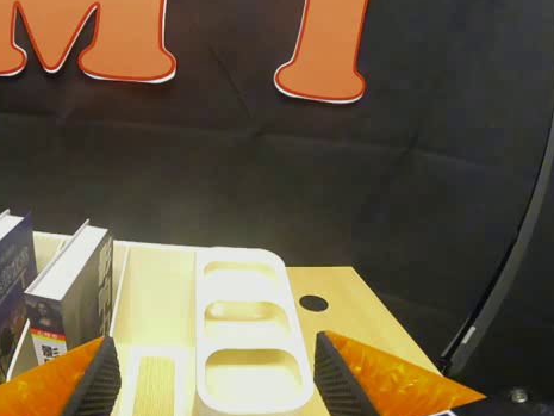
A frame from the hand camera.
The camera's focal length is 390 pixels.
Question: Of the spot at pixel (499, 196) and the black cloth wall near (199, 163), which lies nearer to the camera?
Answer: The black cloth wall near (199, 163)

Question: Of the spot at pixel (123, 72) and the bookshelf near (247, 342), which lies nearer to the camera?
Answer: The bookshelf near (247, 342)

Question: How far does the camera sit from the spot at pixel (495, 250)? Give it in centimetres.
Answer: 77.1 centimetres

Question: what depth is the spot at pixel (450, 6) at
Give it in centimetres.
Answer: 52.1 centimetres

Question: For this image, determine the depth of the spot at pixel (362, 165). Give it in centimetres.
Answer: 62.3 centimetres

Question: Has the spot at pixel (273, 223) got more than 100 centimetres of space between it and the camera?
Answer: No

